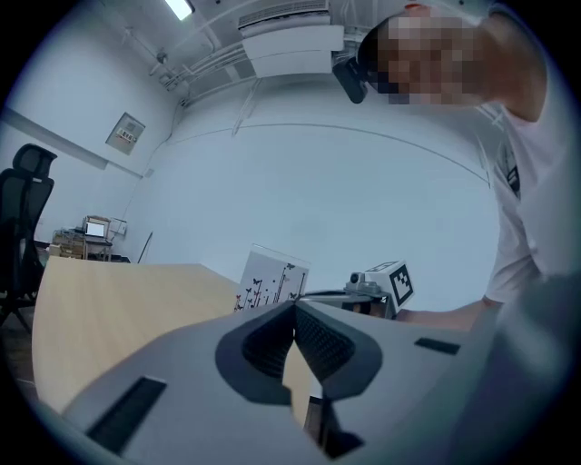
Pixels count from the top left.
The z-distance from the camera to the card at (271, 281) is 17.3 cm.
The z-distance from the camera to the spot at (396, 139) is 78.9 cm.
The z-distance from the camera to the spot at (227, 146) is 115.2 cm.
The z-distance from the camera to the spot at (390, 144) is 79.4 cm.
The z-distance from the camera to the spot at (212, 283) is 74.9 cm.
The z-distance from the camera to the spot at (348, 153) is 86.1 cm.
